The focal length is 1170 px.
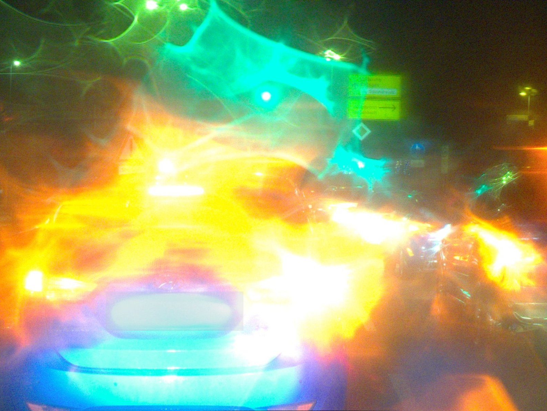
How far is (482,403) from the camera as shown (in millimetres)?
8281

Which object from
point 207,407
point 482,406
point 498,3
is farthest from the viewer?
point 498,3

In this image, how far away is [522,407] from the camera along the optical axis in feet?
26.9

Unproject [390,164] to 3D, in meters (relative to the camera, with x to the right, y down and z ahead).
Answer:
(5.00, -1.75, 49.83)

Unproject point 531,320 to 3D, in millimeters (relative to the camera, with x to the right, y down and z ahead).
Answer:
(2150, 951, 9745)

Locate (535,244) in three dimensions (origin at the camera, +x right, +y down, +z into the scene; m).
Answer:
(2.19, 0.32, 9.76)

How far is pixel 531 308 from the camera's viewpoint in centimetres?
979

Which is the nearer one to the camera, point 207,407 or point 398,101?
point 207,407

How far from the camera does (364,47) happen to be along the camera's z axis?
163ft

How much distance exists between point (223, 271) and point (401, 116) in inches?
1758

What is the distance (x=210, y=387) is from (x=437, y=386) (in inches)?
154

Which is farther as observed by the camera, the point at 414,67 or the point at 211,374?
the point at 414,67

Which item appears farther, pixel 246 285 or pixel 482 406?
pixel 482 406

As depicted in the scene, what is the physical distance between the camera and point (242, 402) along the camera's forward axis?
5544 mm

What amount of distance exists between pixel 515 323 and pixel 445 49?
1599 inches

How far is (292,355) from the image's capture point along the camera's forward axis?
5.59 metres

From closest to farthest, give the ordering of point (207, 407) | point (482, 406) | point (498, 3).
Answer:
point (207, 407) → point (482, 406) → point (498, 3)

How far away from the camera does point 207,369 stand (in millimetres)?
5572

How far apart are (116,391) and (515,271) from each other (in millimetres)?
5105

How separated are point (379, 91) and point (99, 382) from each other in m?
44.7

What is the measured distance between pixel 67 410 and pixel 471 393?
397cm

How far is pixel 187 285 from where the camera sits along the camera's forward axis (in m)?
5.65

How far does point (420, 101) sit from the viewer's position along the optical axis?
49651mm
